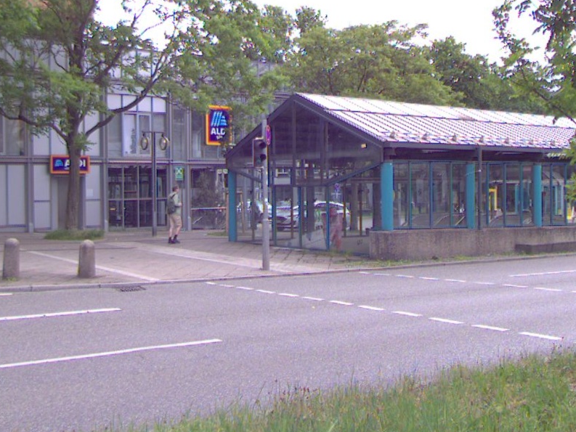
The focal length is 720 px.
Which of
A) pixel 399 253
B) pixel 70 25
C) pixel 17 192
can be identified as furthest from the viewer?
pixel 17 192

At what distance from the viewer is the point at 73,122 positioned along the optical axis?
25204 mm

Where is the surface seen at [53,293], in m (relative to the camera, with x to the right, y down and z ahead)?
(-3.83, 1.22, 11.51)

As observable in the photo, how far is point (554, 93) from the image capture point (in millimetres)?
4794

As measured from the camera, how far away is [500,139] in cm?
2235

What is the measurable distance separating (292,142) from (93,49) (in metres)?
9.73

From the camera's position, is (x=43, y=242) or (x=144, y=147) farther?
(x=144, y=147)

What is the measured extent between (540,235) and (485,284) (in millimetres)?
11463

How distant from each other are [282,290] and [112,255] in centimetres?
714

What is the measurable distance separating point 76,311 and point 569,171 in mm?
6823

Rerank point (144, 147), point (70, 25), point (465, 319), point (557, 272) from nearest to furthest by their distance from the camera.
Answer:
point (465, 319), point (557, 272), point (70, 25), point (144, 147)

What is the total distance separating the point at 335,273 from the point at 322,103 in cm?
692

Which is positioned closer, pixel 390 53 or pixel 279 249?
pixel 279 249

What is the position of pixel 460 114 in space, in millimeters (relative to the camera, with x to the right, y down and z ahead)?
(5842, -3343, 24627)

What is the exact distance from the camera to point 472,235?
2098 centimetres

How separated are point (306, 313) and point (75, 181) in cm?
2365

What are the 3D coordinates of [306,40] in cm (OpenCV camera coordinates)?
(76, -722, 3041)

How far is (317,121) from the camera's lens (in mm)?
20442

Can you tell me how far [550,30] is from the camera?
4.60m

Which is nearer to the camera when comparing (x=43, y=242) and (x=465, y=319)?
(x=465, y=319)

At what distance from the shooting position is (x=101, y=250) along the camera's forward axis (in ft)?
61.2

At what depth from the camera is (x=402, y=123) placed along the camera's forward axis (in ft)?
68.3

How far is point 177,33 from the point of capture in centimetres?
2285
